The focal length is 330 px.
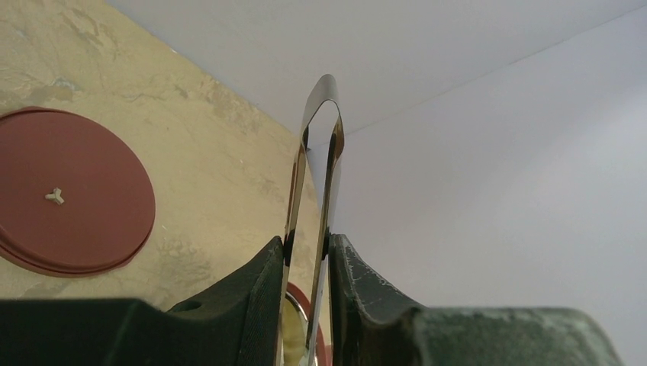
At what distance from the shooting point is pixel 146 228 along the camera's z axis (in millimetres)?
314

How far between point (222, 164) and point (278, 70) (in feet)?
0.677

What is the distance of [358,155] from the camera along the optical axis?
2.758 ft

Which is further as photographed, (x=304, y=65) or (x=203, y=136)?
(x=304, y=65)

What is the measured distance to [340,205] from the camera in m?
0.830

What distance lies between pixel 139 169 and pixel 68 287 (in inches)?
4.98

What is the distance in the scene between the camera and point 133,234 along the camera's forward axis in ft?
0.980

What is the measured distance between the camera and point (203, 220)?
404 millimetres

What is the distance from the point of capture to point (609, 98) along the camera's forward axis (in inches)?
25.64

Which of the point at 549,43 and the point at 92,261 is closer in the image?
the point at 92,261

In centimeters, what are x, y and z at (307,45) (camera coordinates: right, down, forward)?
(-3.3, -22.8, 53.8)

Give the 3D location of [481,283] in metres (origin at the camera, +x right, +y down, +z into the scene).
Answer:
(0.315, 0.202, 0.670)

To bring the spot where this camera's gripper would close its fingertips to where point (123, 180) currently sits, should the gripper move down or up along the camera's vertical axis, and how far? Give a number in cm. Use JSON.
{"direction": "up", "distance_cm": 2.8}

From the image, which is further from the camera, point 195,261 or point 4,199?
point 195,261

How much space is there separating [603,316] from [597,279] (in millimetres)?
63

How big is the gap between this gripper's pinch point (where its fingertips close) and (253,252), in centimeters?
35.2

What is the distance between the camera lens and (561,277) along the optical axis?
619mm

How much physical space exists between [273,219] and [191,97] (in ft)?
0.755

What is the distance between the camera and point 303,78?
611 mm

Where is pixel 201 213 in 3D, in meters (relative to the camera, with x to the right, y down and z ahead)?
(-0.156, 0.036, 0.404)

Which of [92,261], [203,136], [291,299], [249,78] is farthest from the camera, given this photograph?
[249,78]

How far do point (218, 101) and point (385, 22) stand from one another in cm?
30.1

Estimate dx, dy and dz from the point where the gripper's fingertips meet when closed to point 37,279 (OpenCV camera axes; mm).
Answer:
(-197, 43, 81)

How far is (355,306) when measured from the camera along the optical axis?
73 mm

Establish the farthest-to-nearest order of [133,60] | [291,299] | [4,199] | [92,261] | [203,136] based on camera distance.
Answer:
[203,136] > [133,60] > [291,299] > [92,261] > [4,199]

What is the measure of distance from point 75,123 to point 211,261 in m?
0.199

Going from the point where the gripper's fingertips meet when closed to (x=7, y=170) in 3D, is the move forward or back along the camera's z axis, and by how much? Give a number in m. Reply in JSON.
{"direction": "forward", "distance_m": 0.078}
